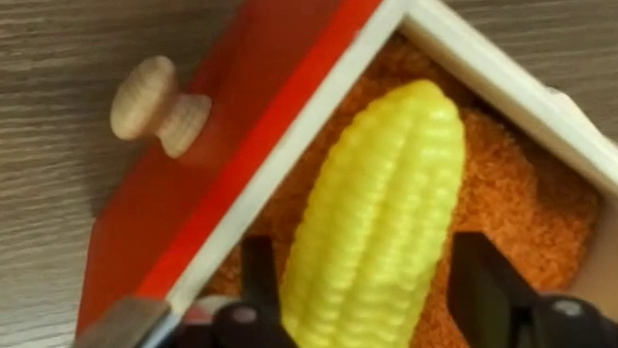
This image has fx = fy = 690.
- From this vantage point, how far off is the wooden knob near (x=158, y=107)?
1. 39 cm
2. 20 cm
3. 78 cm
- 2.
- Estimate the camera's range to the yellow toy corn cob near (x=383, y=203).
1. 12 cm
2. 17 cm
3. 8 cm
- 2.
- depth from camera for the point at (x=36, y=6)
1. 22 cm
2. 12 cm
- 1.
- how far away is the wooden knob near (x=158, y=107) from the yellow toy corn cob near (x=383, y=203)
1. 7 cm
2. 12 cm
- 1.
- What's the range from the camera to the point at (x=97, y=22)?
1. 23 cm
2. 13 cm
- 1.
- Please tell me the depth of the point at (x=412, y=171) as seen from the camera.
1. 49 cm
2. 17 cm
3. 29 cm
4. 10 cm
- 2.
